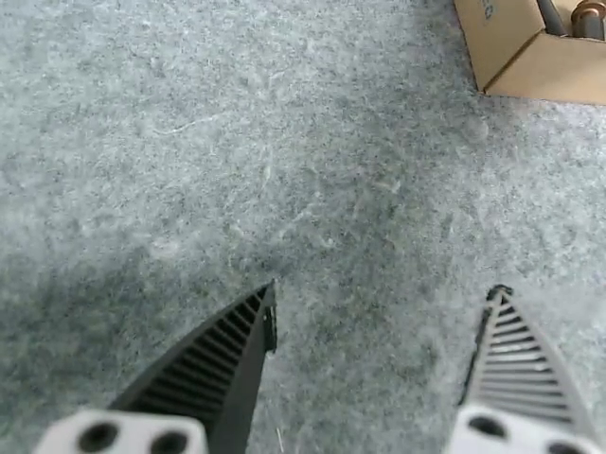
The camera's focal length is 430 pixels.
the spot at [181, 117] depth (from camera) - 21 centimeters
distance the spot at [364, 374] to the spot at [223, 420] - 11 centimeters
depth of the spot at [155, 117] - 20 centimeters
